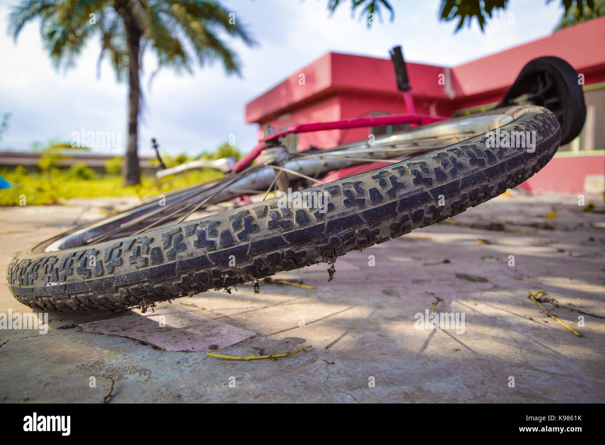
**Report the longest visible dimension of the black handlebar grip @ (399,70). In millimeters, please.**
104mm or so.

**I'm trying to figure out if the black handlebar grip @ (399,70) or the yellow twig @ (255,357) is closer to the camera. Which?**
It's the yellow twig.

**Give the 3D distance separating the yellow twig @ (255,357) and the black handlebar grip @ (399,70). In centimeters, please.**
My estimate is 77.4cm.

